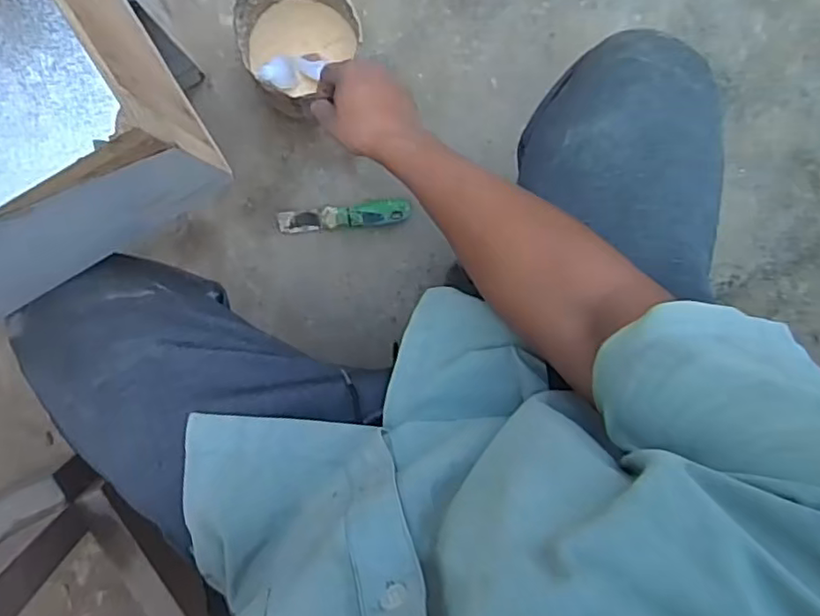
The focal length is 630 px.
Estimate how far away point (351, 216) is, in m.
0.765
